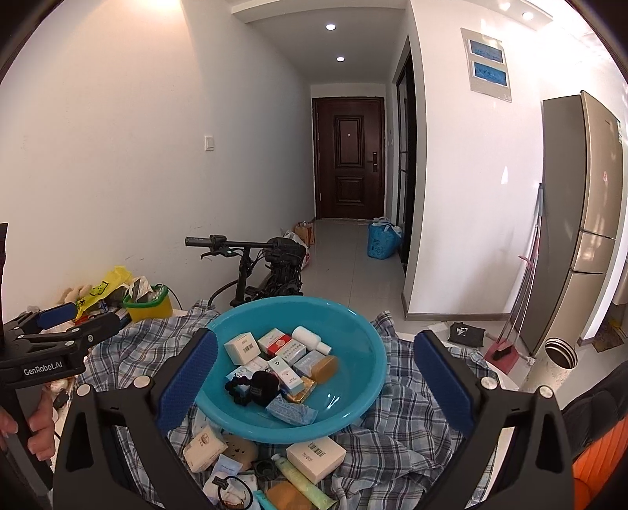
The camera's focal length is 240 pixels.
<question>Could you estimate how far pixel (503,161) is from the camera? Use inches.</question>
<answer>42.8 inches</answer>
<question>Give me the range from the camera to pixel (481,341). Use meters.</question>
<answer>1.326 meters</answer>
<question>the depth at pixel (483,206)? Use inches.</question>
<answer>49.5 inches</answer>
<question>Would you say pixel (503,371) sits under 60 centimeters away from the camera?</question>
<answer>no</answer>
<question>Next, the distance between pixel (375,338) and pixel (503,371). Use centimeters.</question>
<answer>136.1 centimeters</answer>
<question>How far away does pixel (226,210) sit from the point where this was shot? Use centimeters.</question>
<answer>154.3 centimeters</answer>
